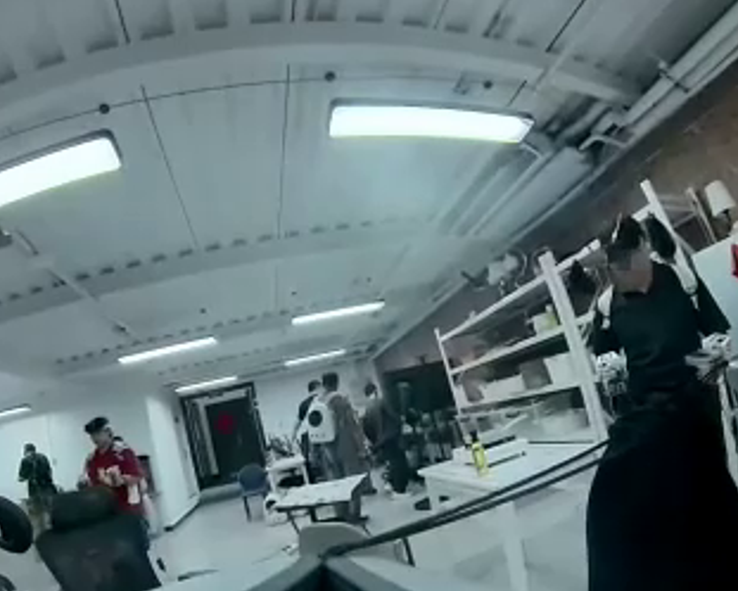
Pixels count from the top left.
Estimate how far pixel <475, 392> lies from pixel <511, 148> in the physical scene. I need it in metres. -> 2.46 m
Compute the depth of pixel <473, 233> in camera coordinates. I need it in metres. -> 3.51 m
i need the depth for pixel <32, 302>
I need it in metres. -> 2.38 m
